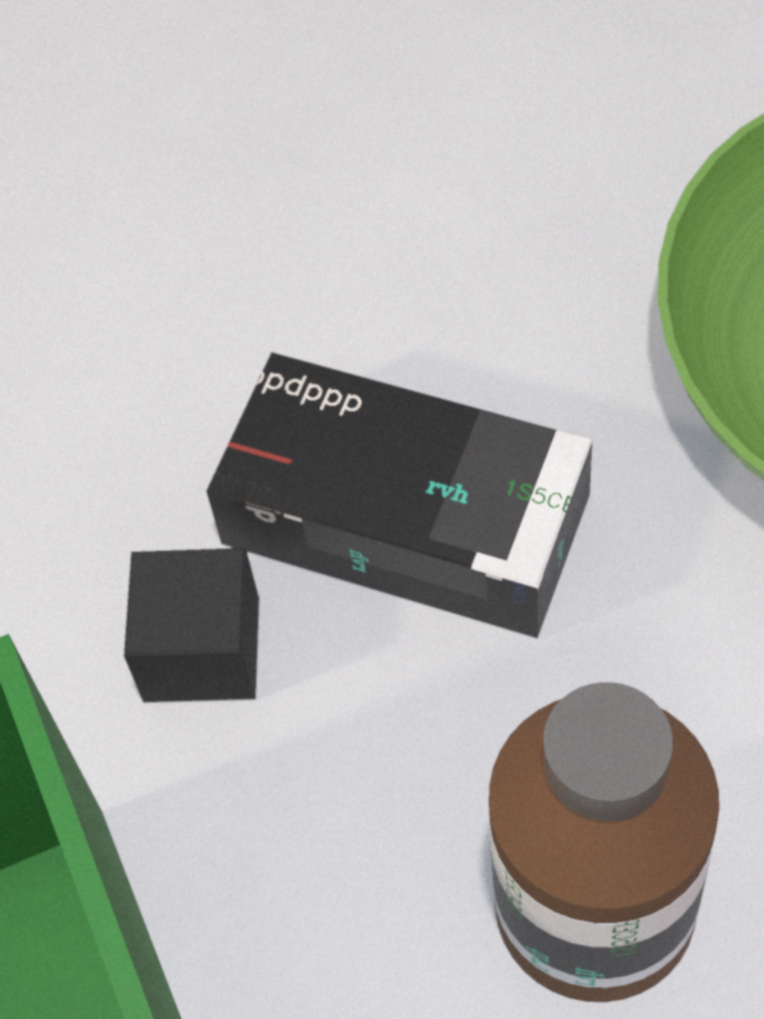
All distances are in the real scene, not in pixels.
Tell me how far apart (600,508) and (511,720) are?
0.257ft

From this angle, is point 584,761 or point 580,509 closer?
point 584,761

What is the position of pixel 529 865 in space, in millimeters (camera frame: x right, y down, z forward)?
(36, 87, 482)

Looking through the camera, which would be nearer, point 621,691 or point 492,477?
point 621,691

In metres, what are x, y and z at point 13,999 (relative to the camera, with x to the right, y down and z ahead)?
(-0.104, 0.138, 0.558)

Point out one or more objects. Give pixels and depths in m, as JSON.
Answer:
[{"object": "cube", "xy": [192, 625], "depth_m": 0.578}, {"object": "bottle", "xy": [600, 842], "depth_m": 0.471}]

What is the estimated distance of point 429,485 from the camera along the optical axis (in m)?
0.59

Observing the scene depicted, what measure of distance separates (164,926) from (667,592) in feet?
0.60

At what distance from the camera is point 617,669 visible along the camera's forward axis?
0.60 meters

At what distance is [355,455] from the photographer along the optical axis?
0.60 m

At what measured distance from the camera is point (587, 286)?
2.199ft

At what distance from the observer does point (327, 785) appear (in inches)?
23.11

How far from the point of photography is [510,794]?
486 mm

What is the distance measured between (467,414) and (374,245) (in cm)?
10.4

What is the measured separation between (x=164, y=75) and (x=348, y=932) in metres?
0.33

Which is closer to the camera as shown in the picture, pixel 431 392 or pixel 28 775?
pixel 28 775

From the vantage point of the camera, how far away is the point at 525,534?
1.917 feet

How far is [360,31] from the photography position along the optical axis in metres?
0.73
